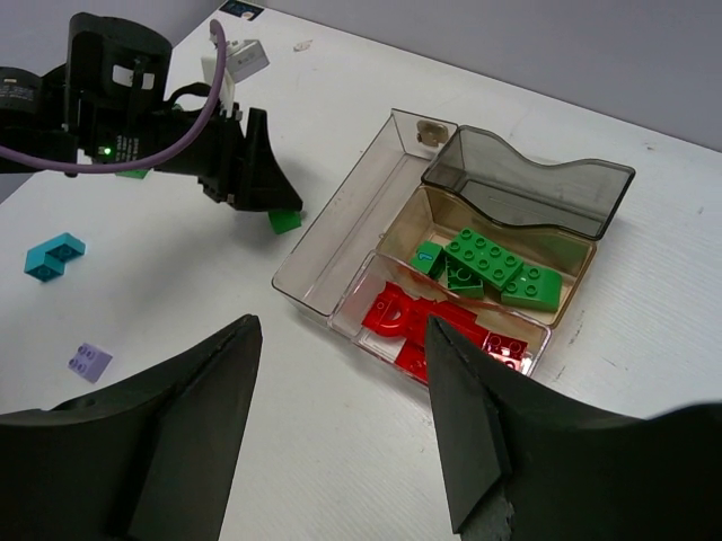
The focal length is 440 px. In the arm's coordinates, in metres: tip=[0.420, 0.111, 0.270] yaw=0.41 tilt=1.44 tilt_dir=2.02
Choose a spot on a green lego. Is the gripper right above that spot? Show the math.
Green lego: at (535, 290)
Where the gripper would land: (439, 452)
Error right in the image ≈ 0.094 m
Error up in the image ≈ 0.121 m
Image right, in the arm's axes = (cos(yaw), sin(yaw)) = (cos(0.41), sin(0.41)) = (0.917, 0.399)
Image up, in the arm's axes = (-sin(yaw), cos(yaw)) = (-0.399, 0.917)
Move = error right × image right + error up × image up = 0.094 × (0.917, 0.399) + 0.121 × (-0.399, 0.917) = (0.038, 0.148) m
Target = tip + move = (0.420, 0.111) + (0.038, 0.148) = (0.458, 0.259) m
Length of the move = √(0.038² + 0.148²) = 0.153 m
Lined up (within 0.02 m)? 0.153 ≥ 0.02, so no
